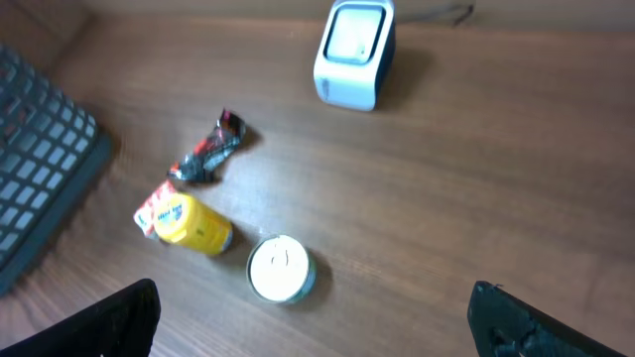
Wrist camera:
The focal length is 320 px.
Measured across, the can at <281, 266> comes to 3.1 inches.
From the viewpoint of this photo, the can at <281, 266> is 14.2 inches away.
